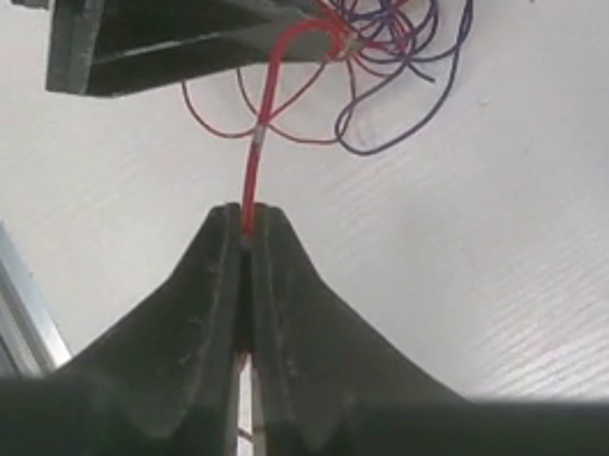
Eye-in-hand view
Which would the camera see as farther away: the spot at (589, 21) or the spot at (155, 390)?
The spot at (589, 21)

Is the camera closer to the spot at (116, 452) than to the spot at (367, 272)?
Yes

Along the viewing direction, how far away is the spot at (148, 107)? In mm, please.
392 mm

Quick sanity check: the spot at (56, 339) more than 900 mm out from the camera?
No

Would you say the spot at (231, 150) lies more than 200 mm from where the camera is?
Yes

